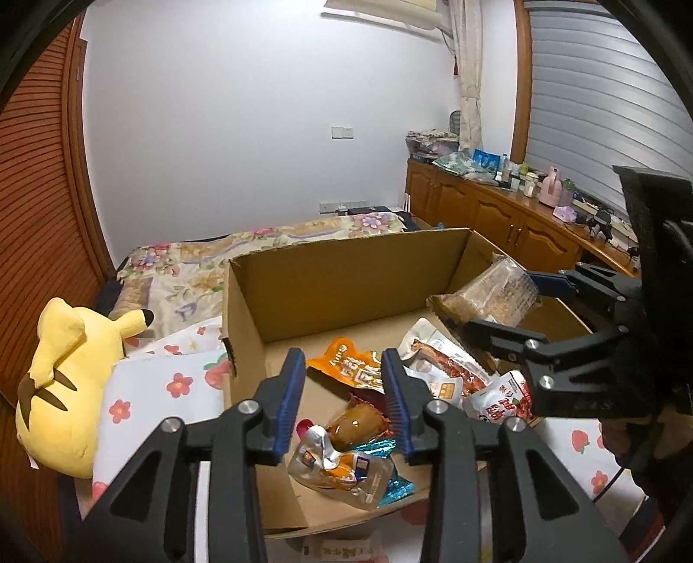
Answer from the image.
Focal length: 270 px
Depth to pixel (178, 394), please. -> 9.6 inches.
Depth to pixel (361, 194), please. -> 82.0 inches.
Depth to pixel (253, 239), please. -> 45.3 inches.
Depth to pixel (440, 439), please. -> 2.5 inches.
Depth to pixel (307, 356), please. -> 11.9 inches.
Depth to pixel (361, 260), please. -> 11.7 inches.
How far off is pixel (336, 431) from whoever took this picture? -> 7.9 inches.
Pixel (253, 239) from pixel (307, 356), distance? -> 38.2 inches.
